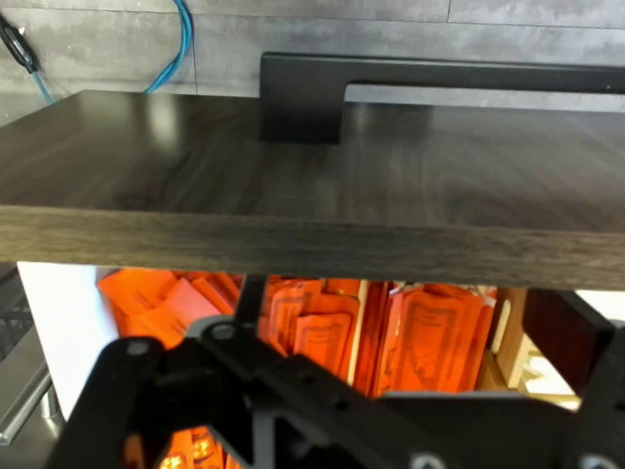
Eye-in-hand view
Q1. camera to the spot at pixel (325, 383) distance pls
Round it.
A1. Approximately 9 cm

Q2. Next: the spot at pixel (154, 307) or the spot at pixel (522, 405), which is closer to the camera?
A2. The spot at pixel (522, 405)

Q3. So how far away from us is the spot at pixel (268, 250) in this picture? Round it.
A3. Approximately 11 cm

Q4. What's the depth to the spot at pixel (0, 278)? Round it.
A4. Approximately 43 cm

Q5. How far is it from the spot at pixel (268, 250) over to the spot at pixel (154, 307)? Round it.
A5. Approximately 11 cm

